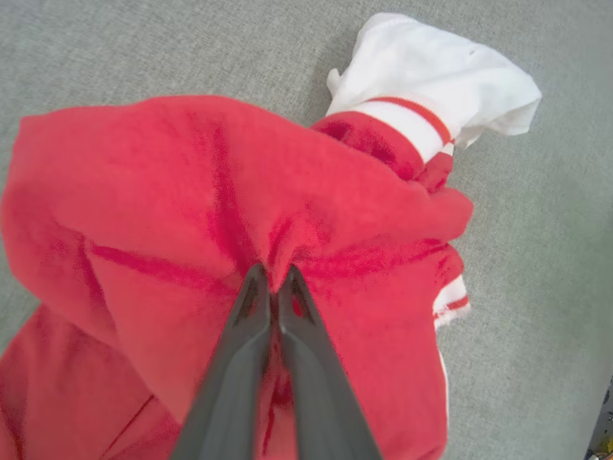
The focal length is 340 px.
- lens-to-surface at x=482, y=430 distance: 206 mm
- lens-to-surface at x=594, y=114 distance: 253 mm
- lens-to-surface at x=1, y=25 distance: 141 mm
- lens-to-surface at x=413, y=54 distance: 161 mm
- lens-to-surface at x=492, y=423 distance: 209 mm
